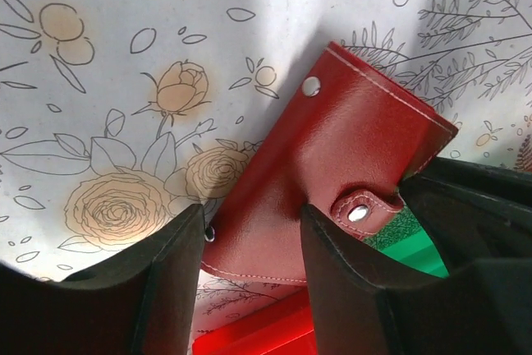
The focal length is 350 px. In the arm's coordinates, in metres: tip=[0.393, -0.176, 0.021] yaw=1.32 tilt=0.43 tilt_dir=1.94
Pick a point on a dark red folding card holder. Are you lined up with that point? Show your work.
Dark red folding card holder: at (357, 134)
Where the gripper would land: (253, 206)
Error right in the image ≈ 0.037 m
Error up in the image ≈ 0.034 m
Image right, in the arm's axes = (cos(yaw), sin(yaw)) = (cos(1.32), sin(1.32)) = (0.248, 0.969)
Image up, in the arm's axes = (-sin(yaw), cos(yaw)) = (-0.969, 0.248)
Move = error right * image right + error up * image up = 0.037 * (0.248, 0.969) + 0.034 * (-0.969, 0.248) = (-0.024, 0.044) m
Goal = tip + move = (0.393, -0.176) + (-0.024, 0.044) = (0.369, -0.132) m
Length of the move = sqrt((-0.024)^2 + 0.044^2) = 0.050 m
Lined up (within 0.02 m)? 0.050 >= 0.02, so no
